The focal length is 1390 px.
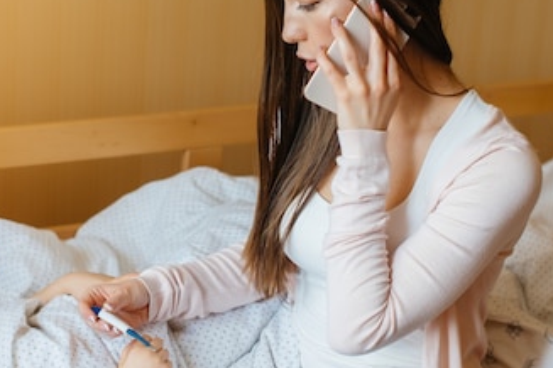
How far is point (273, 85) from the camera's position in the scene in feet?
5.49

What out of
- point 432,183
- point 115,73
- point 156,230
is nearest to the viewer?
point 432,183

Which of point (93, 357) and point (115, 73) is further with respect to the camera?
point (115, 73)

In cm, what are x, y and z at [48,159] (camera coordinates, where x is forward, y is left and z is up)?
(217, 36, 4)

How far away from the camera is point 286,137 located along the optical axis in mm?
1690

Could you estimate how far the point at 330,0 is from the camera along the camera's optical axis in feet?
4.93

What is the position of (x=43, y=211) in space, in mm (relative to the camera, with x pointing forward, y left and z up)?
(2568, 434, -52)

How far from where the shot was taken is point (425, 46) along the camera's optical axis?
1.55 meters

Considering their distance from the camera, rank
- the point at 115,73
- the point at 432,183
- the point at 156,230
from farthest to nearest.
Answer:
the point at 115,73 → the point at 156,230 → the point at 432,183

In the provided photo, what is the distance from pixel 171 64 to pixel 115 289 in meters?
0.93

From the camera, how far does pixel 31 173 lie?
2.52m

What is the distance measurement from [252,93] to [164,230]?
63 cm

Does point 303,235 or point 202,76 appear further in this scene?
point 202,76

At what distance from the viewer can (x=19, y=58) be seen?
239 cm

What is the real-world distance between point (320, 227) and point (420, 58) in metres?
0.22

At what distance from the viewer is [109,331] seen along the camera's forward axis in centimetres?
166

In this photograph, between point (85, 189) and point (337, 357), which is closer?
point (337, 357)

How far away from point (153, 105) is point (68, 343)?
957 mm

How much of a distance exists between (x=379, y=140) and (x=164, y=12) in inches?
43.9

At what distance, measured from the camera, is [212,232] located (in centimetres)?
197

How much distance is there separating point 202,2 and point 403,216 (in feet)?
3.55

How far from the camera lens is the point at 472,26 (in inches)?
112

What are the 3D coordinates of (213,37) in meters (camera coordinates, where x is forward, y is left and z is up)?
(2.58, 0.12, 0.27)
